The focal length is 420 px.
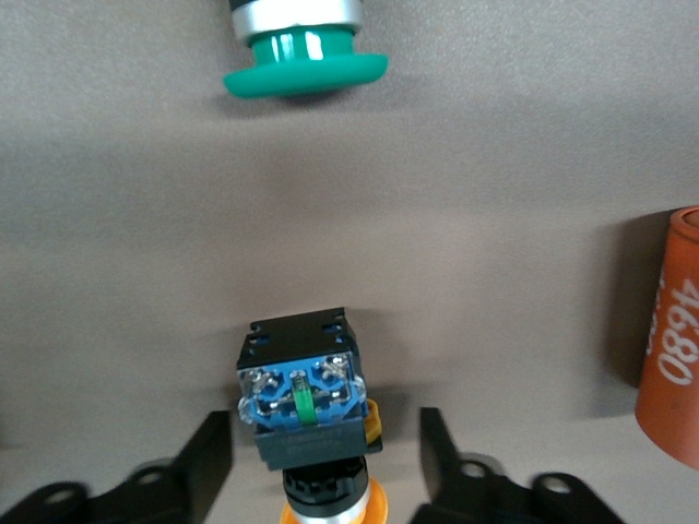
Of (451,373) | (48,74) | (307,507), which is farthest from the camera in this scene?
(451,373)

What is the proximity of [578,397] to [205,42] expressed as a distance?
0.588 feet

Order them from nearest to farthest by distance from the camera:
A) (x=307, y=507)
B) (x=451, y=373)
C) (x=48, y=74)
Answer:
(x=48, y=74) → (x=307, y=507) → (x=451, y=373)

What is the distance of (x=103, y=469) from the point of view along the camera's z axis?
0.514ft

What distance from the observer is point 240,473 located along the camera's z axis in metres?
0.16

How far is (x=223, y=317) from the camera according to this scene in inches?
5.48

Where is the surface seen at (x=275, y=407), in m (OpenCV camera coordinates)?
(-0.023, 0.041, 0.124)

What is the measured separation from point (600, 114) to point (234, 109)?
10.8 cm

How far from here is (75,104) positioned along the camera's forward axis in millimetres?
112

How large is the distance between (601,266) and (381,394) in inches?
3.55

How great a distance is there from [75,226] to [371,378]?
0.11m

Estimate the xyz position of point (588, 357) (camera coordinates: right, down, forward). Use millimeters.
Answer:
(90, 35, 161)

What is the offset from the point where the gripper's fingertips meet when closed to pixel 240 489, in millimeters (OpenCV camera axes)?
(-34, 27, 3)

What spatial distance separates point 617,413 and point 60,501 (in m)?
0.19

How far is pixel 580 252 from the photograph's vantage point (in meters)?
0.14

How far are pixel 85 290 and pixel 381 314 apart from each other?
0.10 metres

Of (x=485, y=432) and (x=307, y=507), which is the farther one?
(x=485, y=432)

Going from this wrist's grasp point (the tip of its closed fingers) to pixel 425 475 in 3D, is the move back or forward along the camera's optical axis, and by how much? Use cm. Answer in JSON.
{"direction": "back", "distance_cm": 2.4}

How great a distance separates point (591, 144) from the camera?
13.0 centimetres

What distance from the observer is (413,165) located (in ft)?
0.42

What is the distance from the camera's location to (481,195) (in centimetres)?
13.3

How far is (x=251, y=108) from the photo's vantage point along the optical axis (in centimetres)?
11.7

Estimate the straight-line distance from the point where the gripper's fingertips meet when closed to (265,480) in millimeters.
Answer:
33

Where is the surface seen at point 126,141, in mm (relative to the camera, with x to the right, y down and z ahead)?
(-63, -35, 116)

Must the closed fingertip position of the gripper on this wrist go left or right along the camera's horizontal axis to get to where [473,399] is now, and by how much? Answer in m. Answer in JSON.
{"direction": "right", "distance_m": 0.057}

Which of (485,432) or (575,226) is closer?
(575,226)
